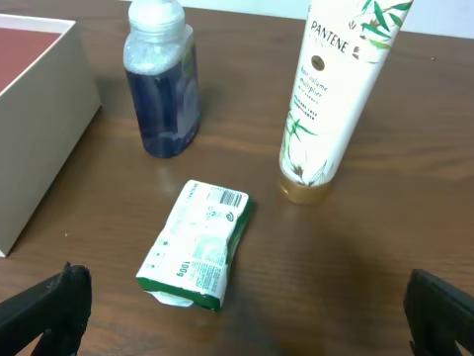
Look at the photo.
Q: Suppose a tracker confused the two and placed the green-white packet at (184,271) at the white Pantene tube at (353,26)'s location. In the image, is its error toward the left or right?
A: right
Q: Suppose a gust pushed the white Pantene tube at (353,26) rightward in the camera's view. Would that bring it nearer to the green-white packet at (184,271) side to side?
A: no
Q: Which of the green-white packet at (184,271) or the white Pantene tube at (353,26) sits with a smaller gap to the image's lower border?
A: the green-white packet
